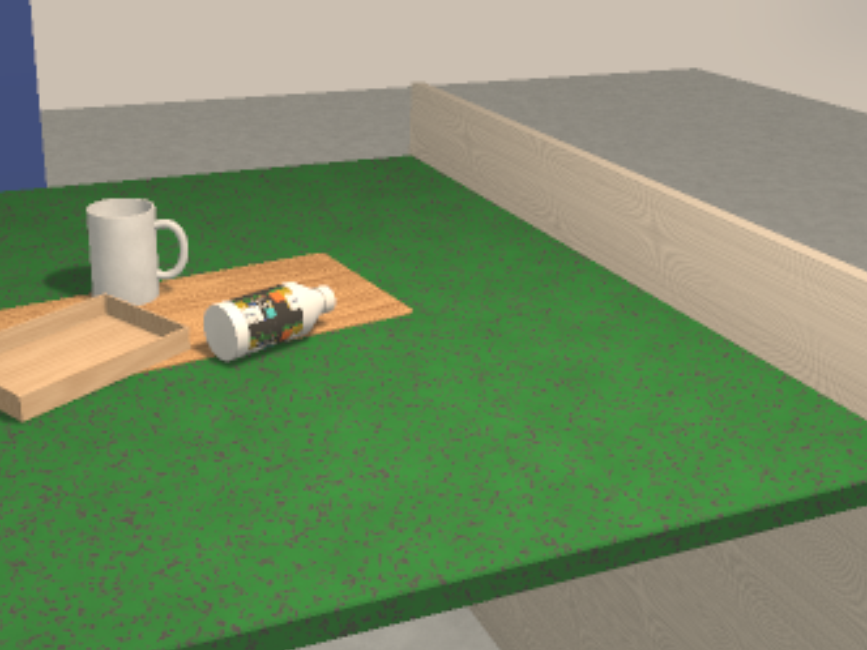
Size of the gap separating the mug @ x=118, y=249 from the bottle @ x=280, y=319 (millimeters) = 133
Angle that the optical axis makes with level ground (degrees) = 24
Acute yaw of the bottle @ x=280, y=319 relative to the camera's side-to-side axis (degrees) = 46
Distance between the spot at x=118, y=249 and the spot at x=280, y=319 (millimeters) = 222
